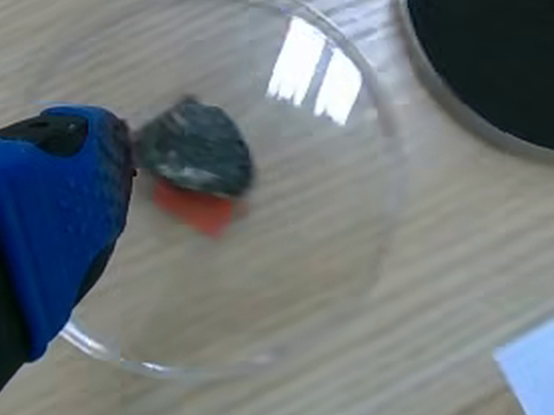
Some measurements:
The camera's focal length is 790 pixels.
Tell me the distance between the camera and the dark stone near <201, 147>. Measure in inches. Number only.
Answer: 7.1
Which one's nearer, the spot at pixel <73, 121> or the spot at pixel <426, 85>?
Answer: spot at pixel <73, 121>
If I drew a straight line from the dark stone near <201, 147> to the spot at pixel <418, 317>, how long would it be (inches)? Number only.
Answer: 2.5
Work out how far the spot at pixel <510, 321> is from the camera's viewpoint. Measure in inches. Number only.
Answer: 7.2
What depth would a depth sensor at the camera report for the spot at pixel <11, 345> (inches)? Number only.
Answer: 3.8
